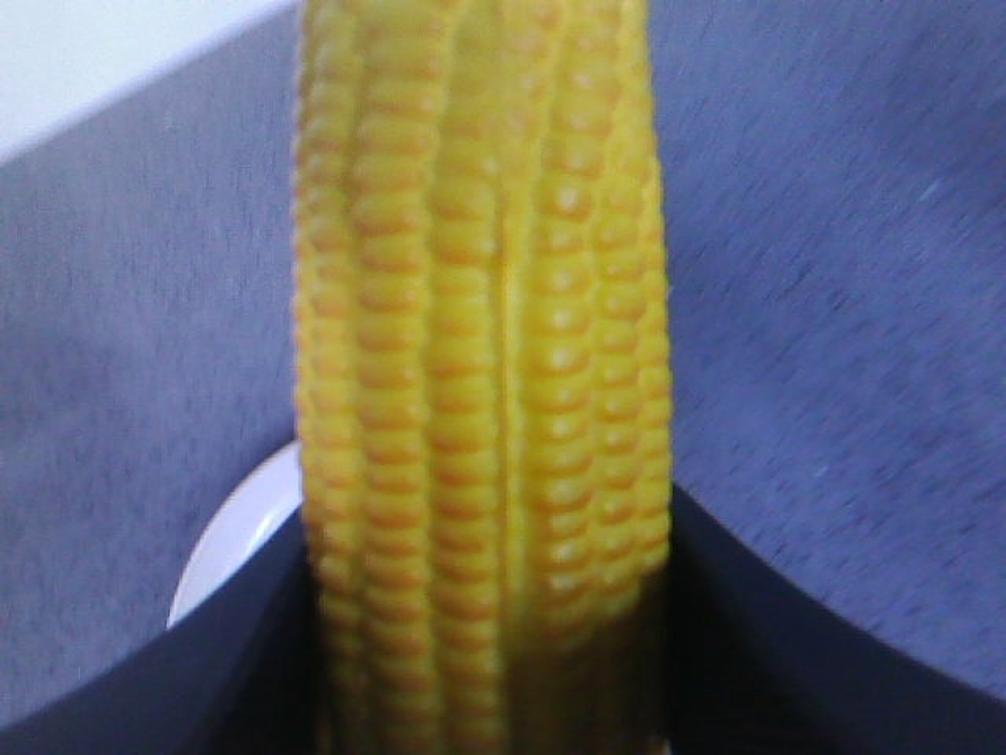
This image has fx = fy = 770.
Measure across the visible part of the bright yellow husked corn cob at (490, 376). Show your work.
Real span ≈ 4.6 cm
Endpoints: (298, 380), (668, 374)
Span in the image = sqrt((668 - 298)^2 + (380 - 374)^2) = 370 px
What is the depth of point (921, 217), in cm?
32.3
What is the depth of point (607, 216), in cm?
9.0
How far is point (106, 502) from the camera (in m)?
0.394
